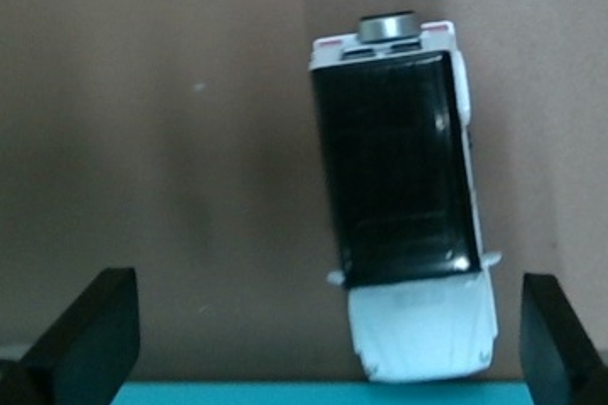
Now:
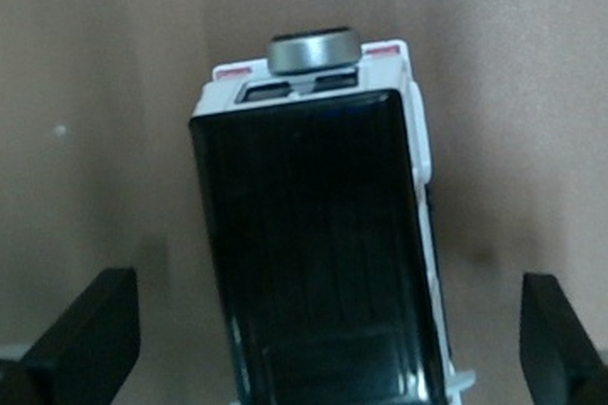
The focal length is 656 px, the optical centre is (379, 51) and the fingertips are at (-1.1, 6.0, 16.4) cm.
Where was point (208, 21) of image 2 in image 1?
[307, 7]
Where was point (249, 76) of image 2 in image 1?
[343, 45]
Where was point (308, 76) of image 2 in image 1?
[385, 44]
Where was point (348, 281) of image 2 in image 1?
[416, 175]
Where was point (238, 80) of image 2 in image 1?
[337, 47]
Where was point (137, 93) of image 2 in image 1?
[253, 60]
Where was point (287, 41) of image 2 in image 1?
[371, 20]
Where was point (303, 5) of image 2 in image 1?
out of view
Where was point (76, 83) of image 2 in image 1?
[210, 53]
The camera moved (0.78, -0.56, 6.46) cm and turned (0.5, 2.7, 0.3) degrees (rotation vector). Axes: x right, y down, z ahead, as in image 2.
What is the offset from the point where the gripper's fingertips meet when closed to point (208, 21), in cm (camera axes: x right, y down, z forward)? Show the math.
In image 1: (307, 7)
Lens distortion: small
Corrected for the turn = (307, 7) rotated by (-0.5, -2.7, -0.3) degrees = (275, 13)
Disparity in x = 275 - 208 = 67 px
Pixels from centre = 275 - 379 = -104 px
Depth = (focal length * move right - pixels from centre * move ahead) / disparity = (656 * 0.78 - (-104) * 6.46) / 67 = (511.68 - (-671.84)) / 67 = 1183.52 / 67 = 17.7 cm
Right of the camera = (x - centre x) * depth / focal length = (208 - 379) * 17.7 / 656 = -4.6 cm
Down from the camera = (y - centre y) * depth / focal length = (21 - 51) * 17.7 / 656 = -0.8 cm
Offset = (right, down, depth) - fingertips = (-4.6, -0.8, 17.7) - (-1.1, 6.0, 16.4) = (-3.5, -6.8, 1.3) cm
Would the fingertips close on that exact spot? no
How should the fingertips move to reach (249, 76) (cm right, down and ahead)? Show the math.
In image 1: (343, 45)
Lens distortion: small
Corrected for the turn = (343, 45) rotated by (-0.5, -2.7, -0.3) degrees = (312, 51)
Disparity in x = 312 - 249 = 63 px
Pixels from centre = 312 - 379 = -67 px
Depth = (focal length * move right - pixels from centre * move ahead) / disparity = (656 * 0.78 - (-67) * 6.46) / 63 = (511.68 - (-432.82)) / 63 = 944.5 / 63 = 15.0 cm
Right of the camera = (x - centre x) * depth / focal length = (249 - 379) * 15.0 / 656 = -3.0 cm
Down from the camera = (y - centre y) * depth / focal length = (76 - 51) * 15.0 / 656 = 0.6 cm
Offset = (right, down, depth) - fingertips = (-3.0, 0.6, 15.0) - (-1.1, 6.0, 16.4) = (-1.9, -5.4, -1.4) cm
Would the fingertips close on that exact spot? no
